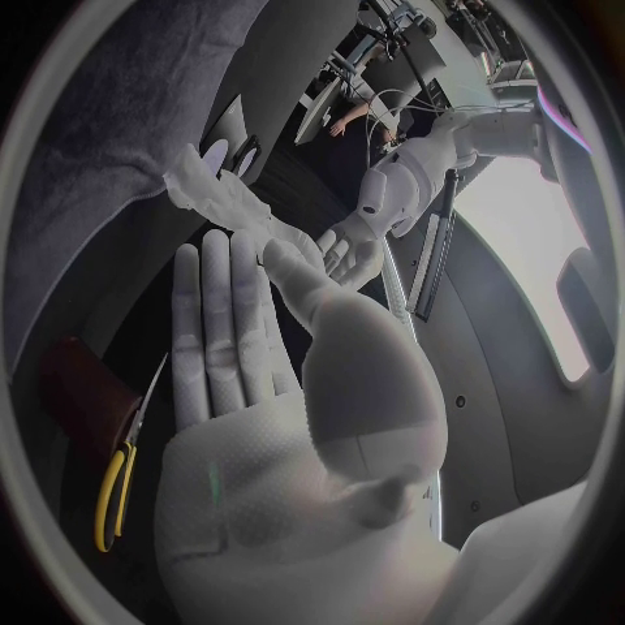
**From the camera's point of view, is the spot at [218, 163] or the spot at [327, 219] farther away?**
My answer is the spot at [327, 219].

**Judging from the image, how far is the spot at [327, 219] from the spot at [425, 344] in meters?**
Just about 1.4 metres.

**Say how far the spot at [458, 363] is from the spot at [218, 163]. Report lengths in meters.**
Around 1.7 metres.

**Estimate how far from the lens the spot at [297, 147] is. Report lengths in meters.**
Looks like 2.0 metres.

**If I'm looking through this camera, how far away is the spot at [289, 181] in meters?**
Around 1.6 metres.

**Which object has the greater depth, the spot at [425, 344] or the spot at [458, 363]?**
The spot at [425, 344], it's more distant.

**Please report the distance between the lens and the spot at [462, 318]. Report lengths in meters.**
About 1.2 metres from the camera.

